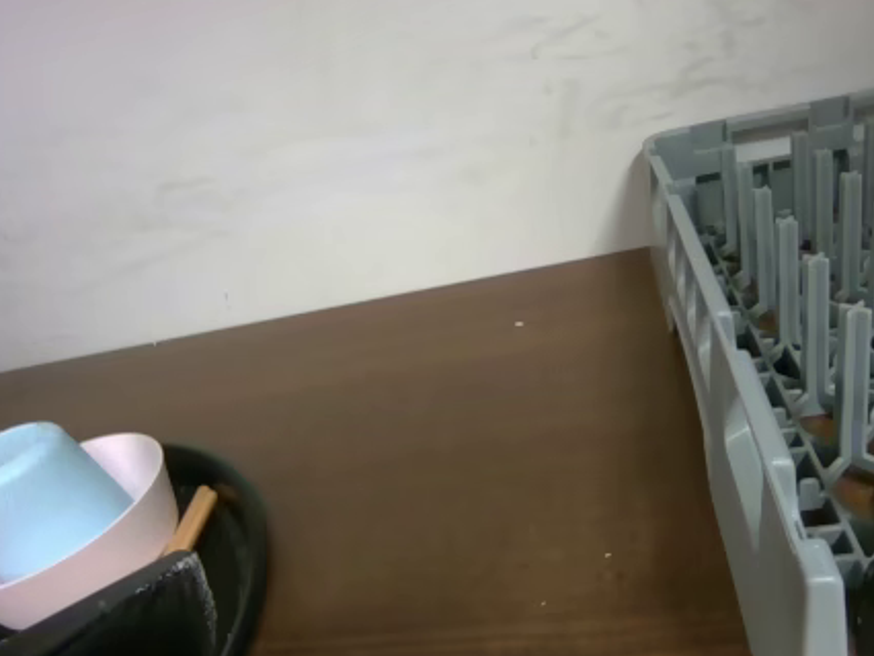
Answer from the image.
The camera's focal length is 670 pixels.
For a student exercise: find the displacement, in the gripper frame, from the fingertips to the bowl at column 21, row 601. left: 24 cm, down: 17 cm, forward: 16 cm
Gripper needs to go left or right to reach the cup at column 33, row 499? left
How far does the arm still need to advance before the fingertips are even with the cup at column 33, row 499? approximately 19 cm
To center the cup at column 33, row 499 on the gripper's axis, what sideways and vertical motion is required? left: 24 cm, down: 13 cm
